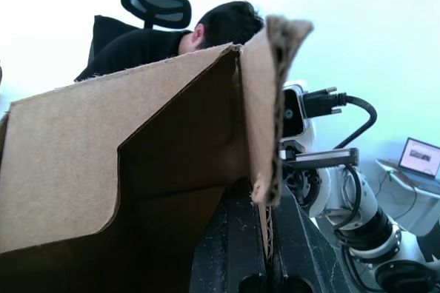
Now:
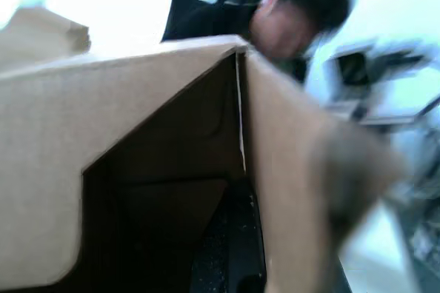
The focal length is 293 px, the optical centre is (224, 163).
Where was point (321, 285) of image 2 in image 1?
on the gripper
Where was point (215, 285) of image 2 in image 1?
on the gripper
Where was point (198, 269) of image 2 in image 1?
on the gripper
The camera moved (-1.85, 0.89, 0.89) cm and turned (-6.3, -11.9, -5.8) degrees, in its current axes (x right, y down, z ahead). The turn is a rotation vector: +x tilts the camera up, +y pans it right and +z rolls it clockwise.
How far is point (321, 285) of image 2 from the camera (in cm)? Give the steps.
Match in image 1: it moves with the camera, so can't triangulate
Depth ≈ 5.3 cm
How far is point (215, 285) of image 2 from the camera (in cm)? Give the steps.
Match in image 1: it moves with the camera, so can't triangulate
Depth ≈ 5.8 cm
